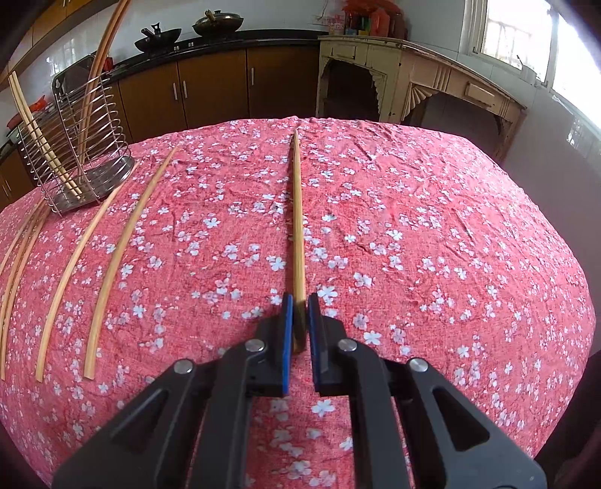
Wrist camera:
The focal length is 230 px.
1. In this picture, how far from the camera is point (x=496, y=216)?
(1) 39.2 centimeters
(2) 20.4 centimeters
2
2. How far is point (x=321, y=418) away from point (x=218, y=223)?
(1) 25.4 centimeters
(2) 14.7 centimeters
2
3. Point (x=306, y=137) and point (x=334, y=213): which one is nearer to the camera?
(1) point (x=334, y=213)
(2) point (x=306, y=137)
1
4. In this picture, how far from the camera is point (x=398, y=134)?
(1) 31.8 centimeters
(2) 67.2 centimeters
1
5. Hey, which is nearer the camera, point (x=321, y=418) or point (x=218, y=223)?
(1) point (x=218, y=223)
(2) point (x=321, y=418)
2
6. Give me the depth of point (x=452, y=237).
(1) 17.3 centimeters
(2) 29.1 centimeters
1
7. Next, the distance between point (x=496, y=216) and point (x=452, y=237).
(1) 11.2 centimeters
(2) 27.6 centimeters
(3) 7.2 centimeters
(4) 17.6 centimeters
1
